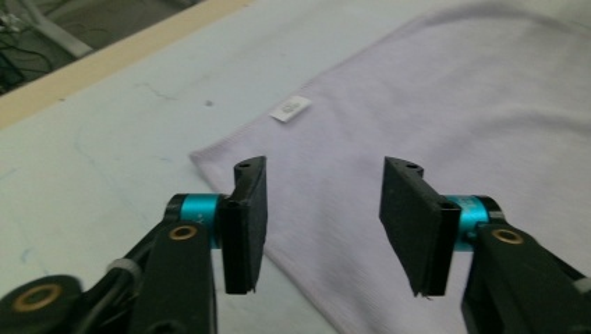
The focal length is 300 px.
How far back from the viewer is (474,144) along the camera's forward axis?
0.704 feet

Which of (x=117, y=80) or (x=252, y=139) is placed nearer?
(x=252, y=139)

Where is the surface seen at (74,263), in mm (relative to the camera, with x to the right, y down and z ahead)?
(-125, 55, 170)

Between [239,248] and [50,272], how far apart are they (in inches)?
6.15

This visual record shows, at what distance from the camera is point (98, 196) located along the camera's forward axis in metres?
0.194

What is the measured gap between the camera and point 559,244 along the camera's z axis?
0.570 feet

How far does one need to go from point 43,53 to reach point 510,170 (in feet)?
5.754

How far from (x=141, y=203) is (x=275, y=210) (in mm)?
85

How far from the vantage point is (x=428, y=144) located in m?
0.215

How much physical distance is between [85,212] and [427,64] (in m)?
0.286

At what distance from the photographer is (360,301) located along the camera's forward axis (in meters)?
0.158

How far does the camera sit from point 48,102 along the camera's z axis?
0.250 m

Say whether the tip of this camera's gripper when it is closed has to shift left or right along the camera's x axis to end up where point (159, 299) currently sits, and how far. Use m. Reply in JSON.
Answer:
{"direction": "left", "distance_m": 0.032}

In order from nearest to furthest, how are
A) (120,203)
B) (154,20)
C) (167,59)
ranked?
(120,203) < (167,59) < (154,20)

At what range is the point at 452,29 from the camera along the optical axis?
0.297m

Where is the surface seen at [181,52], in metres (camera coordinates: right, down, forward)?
(-0.106, -0.107, 0.280)

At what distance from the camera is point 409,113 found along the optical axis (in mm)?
232

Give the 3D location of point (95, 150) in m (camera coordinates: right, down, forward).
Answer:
(-0.144, -0.012, 0.215)

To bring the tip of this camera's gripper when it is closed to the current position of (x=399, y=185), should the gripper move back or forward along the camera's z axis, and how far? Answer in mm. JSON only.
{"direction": "back", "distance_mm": 20}

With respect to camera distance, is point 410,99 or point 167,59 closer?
point 410,99

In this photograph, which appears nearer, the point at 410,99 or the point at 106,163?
the point at 106,163

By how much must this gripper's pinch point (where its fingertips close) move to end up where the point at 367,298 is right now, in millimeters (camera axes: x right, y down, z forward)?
(28, 62, 45)

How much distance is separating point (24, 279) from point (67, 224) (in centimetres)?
3.3

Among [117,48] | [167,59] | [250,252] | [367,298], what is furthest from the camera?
[117,48]

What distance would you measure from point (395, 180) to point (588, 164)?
0.199 m

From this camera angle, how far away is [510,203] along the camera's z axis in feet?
0.619

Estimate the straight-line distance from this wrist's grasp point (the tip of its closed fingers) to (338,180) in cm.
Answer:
8.8
